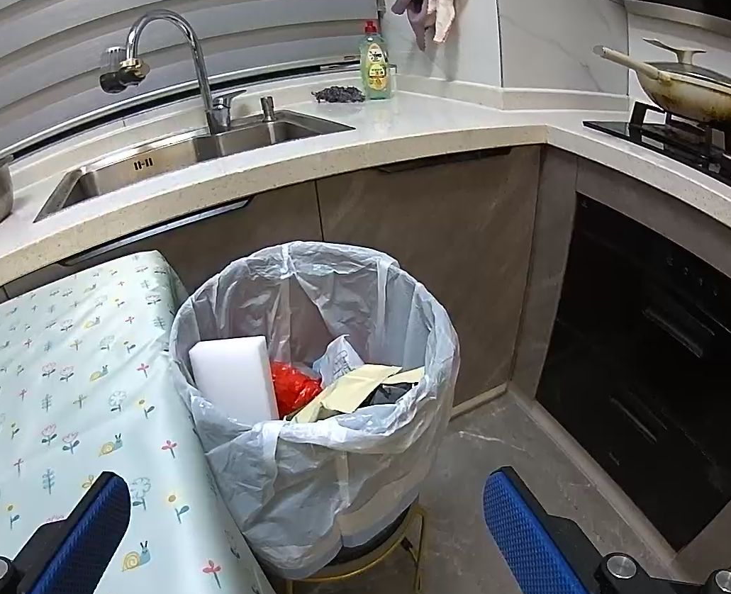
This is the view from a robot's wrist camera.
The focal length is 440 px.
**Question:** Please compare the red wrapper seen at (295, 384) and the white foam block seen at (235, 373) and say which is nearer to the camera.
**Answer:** white foam block

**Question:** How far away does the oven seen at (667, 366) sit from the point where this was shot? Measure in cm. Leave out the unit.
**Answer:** 70.9

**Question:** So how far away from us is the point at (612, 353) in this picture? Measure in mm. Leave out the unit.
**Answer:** 842

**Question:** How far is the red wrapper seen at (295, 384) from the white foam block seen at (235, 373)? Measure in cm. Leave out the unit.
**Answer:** 9.6

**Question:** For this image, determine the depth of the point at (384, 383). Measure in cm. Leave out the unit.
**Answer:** 34.3

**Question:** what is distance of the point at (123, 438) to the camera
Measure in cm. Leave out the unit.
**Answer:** 26.7

